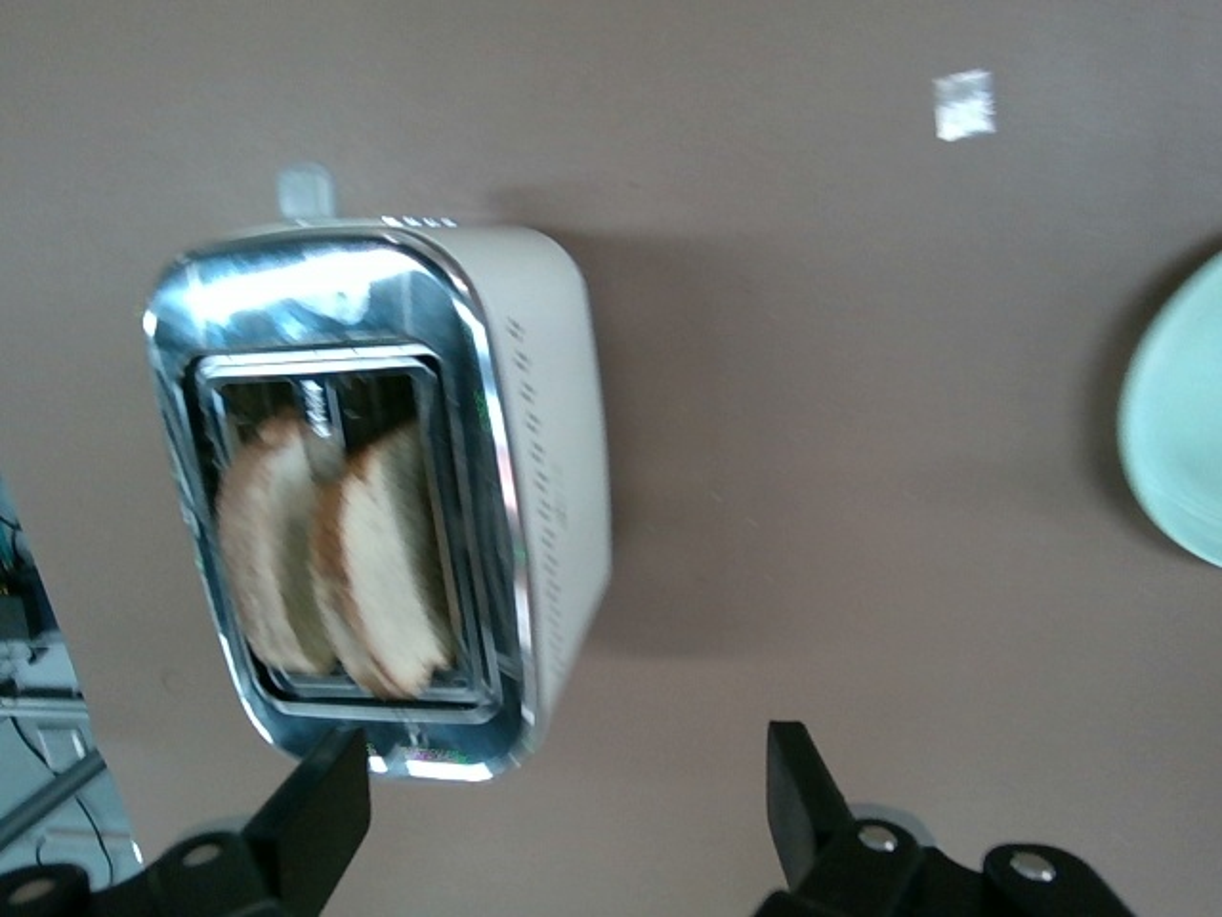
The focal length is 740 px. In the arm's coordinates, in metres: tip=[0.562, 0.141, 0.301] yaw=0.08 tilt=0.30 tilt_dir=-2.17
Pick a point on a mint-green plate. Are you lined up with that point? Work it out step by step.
Mint-green plate: at (1173, 383)
Where the gripper would land: (695, 407)
Gap right in the picture ~ 0.257 m
Gap up in the picture ~ 0.023 m
Picture right, in the arm's axes = (cos(yaw), sin(yaw)) = (cos(0.08), sin(0.08)) = (0.997, 0.080)
Picture up, in the arm's axes = (-sin(yaw), cos(yaw)) = (-0.080, 0.997)
Move = gap right * picture right + gap up * picture up = 0.257 * (0.997, 0.080) + 0.023 * (-0.080, 0.997) = (0.254, 0.043) m
Target = tip + move = (0.562, 0.141) + (0.254, 0.043) = (0.816, 0.184) m
Distance to move = sqrt(0.254**2 + 0.043**2) = 0.258 m
Lined up (within 0.02 m)? 0.258 >= 0.02, so no
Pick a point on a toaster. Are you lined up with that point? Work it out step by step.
Toaster: at (350, 325)
Where the gripper would land: (695, 407)
Gap right in the picture ~ -0.114 m
Gap up in the picture ~ 0.076 m
Picture right, in the arm's axes = (cos(yaw), sin(yaw)) = (cos(0.08), sin(0.08)) = (0.997, 0.080)
Picture up, in the arm's axes = (-sin(yaw), cos(yaw)) = (-0.080, 0.997)
Move = gap right * picture right + gap up * picture up = -0.114 * (0.997, 0.080) + 0.076 * (-0.080, 0.997) = (-0.120, 0.067) m
Target = tip + move = (0.562, 0.141) + (-0.120, 0.067) = (0.442, 0.208) m
Distance to move = sqrt((-0.120)**2 + 0.067**2) = 0.137 m
Lined up (within 0.02 m)? 0.137 >= 0.02, so no
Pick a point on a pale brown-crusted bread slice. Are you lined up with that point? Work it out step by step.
Pale brown-crusted bread slice: at (379, 591)
Where the gripper would land: (695, 407)
Gap right in the picture ~ -0.104 m
Gap up in the picture ~ -0.023 m
Picture right, in the arm's axes = (cos(yaw), sin(yaw)) = (cos(0.08), sin(0.08)) = (0.997, 0.080)
Picture up, in the arm's axes = (-sin(yaw), cos(yaw)) = (-0.080, 0.997)
Move = gap right * picture right + gap up * picture up = -0.104 * (0.997, 0.080) + (-0.023) * (-0.080, 0.997) = (-0.102, -0.031) m
Target = tip + move = (0.562, 0.141) + (-0.102, -0.031) = (0.460, 0.110) m
Distance to move = sqrt((-0.102)**2 + (-0.031)**2) = 0.107 m
Lined up (within 0.02 m)? 0.107 >= 0.02, so no
